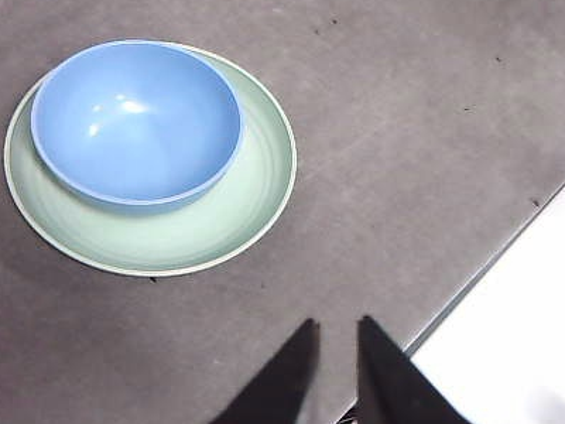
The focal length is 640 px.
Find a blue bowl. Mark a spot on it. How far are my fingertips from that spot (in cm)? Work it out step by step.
Where the fingertips would meet: at (344, 337), depth ~ 12.3 cm
Blue bowl: at (136, 122), depth ~ 48.9 cm
Forward = object depth - fingertip depth = 48.9 - 12.3 = 36.6 cm
Right of the fingertips ~ -15.6 cm
Down from the fingertips ~ -7.6 cm
Distance = sqrt(forward**2 + right**2 + down**2) = sqrt(36.6**2 + (-15.6)**2 + (-7.6)**2) = 40.5 cm
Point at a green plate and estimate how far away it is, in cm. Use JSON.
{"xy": [195, 238], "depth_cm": 45.6}
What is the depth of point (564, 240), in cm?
53.5
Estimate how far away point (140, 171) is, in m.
0.471
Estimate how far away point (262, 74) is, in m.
0.555
